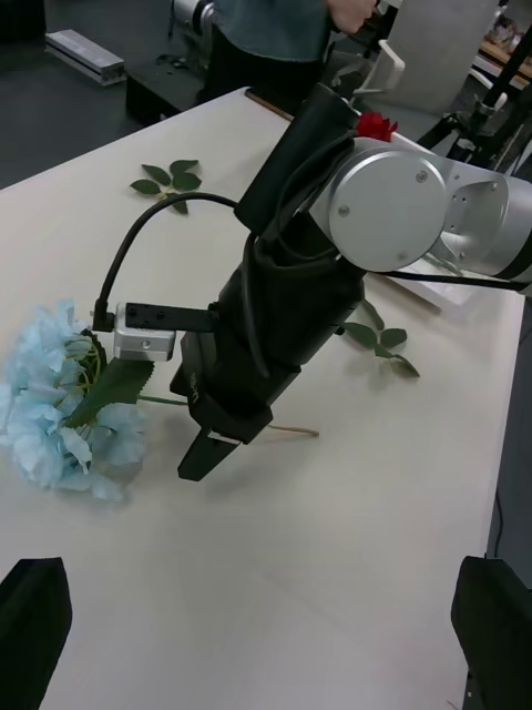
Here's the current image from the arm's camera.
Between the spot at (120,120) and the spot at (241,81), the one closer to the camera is the spot at (241,81).
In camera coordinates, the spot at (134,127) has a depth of 213.6 centimeters.
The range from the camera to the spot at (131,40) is 268.8 centimeters.
